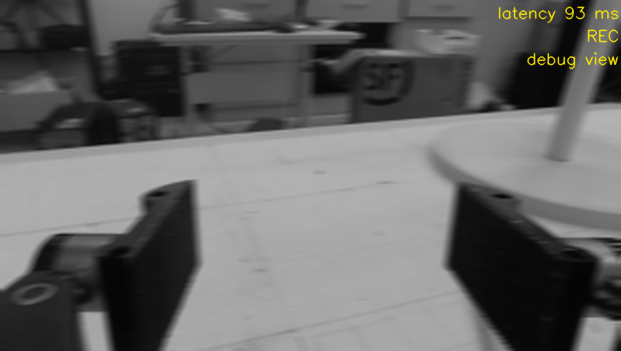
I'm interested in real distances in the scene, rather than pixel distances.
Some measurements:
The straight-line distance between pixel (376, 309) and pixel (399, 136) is 26.9cm.
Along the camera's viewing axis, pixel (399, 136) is 43.7cm out.
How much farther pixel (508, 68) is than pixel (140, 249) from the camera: 305.6cm.
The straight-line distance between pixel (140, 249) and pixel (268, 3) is 252.2cm.
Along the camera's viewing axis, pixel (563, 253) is 7.1cm out.
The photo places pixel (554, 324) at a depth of 7.0cm.
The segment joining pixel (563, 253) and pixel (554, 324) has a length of 1.2cm.
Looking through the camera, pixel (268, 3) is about 236.3cm away.
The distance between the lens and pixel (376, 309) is 19.8cm.
